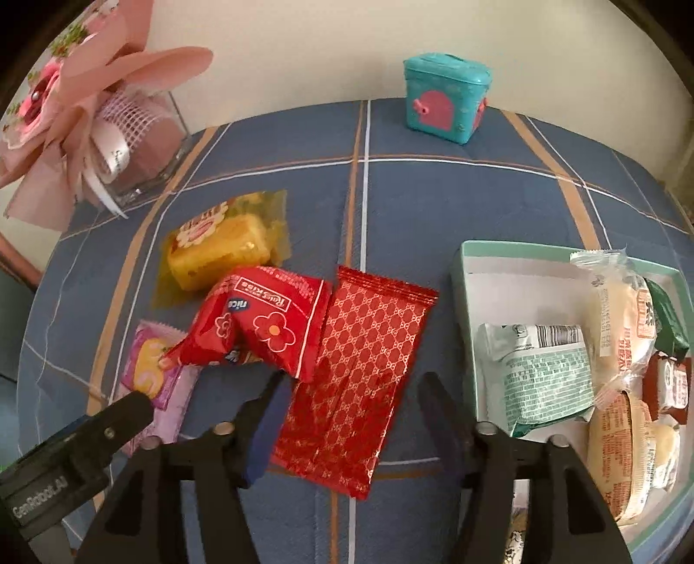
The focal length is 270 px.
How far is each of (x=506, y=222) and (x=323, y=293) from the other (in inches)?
5.79

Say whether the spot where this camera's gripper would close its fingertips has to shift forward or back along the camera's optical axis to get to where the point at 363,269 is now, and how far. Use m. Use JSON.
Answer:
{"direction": "forward", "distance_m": 0.037}

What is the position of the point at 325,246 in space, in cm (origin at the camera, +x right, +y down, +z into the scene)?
(-1.7, -3.9, 17.6)

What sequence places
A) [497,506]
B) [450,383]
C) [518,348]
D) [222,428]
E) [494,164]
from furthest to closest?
[494,164], [450,383], [518,348], [222,428], [497,506]

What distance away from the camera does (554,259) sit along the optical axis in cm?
13.5

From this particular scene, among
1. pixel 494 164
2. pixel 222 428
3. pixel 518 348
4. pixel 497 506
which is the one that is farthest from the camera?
pixel 494 164

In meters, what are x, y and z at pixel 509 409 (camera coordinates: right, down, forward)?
(0.072, 0.048, 0.099)

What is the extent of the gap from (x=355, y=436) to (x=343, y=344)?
4.9 centimetres

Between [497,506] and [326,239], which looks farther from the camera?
[326,239]

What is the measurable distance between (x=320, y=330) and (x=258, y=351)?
1.41 inches

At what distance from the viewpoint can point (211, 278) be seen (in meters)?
0.148

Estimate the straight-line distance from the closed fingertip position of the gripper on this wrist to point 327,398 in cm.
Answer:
1.8

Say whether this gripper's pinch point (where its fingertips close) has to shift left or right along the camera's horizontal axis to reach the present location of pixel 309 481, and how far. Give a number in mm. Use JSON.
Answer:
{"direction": "left", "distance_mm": 24}

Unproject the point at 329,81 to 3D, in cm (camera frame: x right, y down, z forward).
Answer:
(-2.9, -29.5, 26.1)

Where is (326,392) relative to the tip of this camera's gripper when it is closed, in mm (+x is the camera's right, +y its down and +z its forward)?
(-14, 9, 3)

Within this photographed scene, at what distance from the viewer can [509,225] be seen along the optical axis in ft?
0.559

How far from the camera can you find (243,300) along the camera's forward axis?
0.384ft

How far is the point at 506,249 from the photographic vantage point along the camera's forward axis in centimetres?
13.2

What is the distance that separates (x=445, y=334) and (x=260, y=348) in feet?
0.326

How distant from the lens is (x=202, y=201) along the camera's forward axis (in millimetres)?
215

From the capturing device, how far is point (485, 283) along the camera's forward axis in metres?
0.150

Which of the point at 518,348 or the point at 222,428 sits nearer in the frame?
the point at 222,428

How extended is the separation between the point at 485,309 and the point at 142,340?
0.209 metres

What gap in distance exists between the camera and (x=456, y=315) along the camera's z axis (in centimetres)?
14.8

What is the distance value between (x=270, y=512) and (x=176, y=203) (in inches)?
11.25

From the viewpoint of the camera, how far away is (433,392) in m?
0.095
